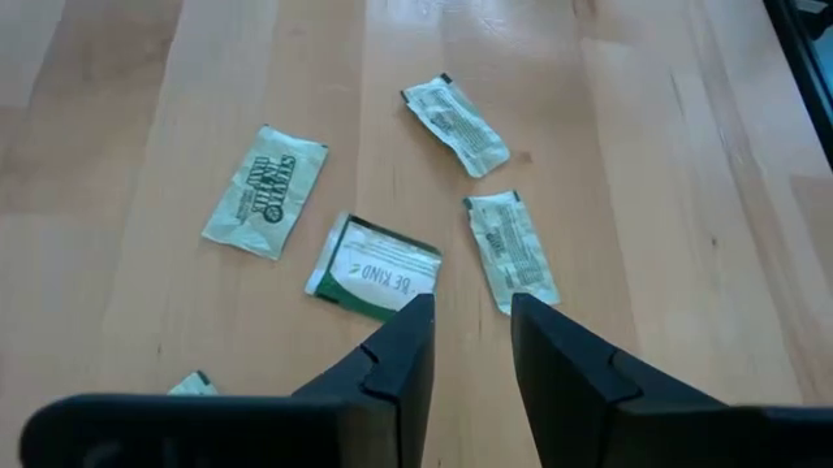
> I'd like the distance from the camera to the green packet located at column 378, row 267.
0.187 m
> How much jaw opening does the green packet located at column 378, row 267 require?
0.051 m
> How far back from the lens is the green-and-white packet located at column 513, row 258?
0.205 m
